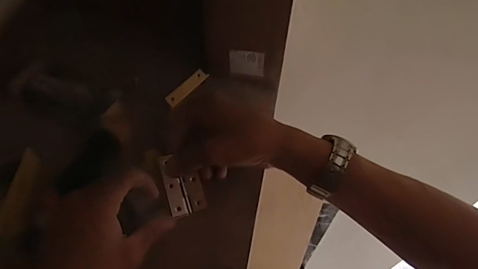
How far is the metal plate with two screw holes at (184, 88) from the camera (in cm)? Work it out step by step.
Edge pixels: (168, 103), (204, 72)
True span ≈ 6.5 cm
Span in the image = √((204 - 168)² + (103 - 72)²) = 48 px
Focal length ≈ 360 px
Distance = focal length × true span / span in the image = 360 × 6.5 / 48 = 48.8 cm
